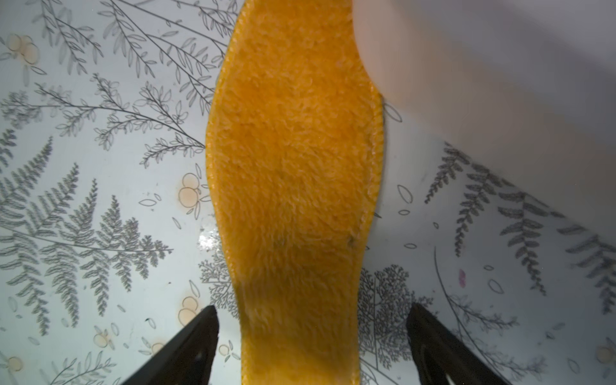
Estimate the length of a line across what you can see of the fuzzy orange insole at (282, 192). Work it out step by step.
Physical size ≈ 7.6 cm
Edge pixels: (210, 192), (377, 192)
Size in the image = 377 − 210 = 167 px
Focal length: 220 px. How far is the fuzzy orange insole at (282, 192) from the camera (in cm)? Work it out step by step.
Distance = focal length × physical size ÷ size in the image = 220 × 7.6 ÷ 167 = 10.0 cm
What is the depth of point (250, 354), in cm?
9.9
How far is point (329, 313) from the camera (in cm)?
9.5
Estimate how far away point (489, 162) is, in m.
0.10
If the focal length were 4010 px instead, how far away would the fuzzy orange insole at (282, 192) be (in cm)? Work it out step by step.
Distance = focal length × physical size ÷ size in the image = 4010 × 7.6 ÷ 167 = 182.5 cm
